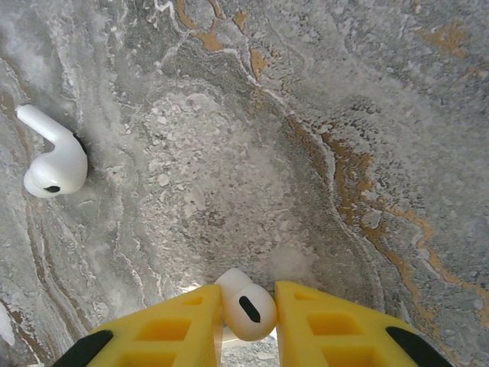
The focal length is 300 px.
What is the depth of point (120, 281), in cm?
10.8
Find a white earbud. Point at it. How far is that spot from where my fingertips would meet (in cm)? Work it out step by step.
Where the fingertips would meet: pixel (248, 296), depth ≈ 9.3 cm
White earbud: pixel (247, 307), depth ≈ 8.3 cm
Forward = object depth - fingertip depth = 8.3 - 9.3 = -1.0 cm
Right of the fingertips ≈ -0.1 cm
Down from the fingertips ≈ -0.1 cm
Straight-line distance = sqrt(forward^2 + right^2 + down^2) = sqrt((-1.0)^2 + (-0.1)^2 + (-0.1)^2) = 1.0 cm
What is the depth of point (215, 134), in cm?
9.1
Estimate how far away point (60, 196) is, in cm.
10.7
